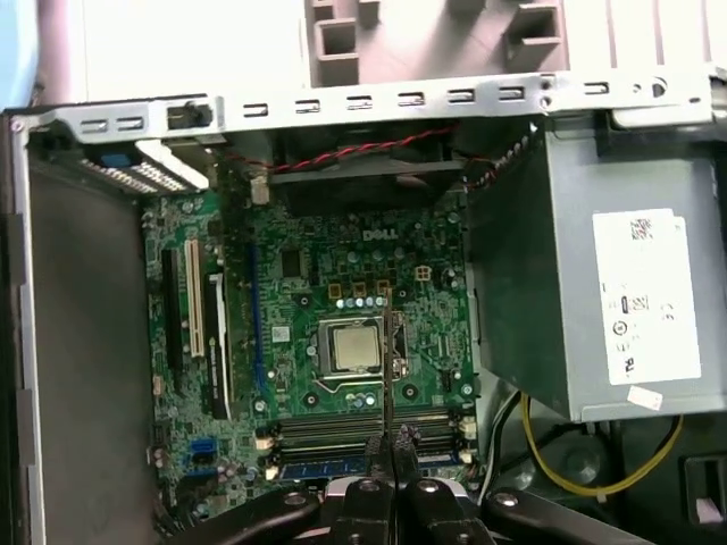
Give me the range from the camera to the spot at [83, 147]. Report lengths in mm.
212
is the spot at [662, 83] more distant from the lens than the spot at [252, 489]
no
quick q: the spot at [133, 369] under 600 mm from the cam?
yes
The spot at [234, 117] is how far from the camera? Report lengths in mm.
190
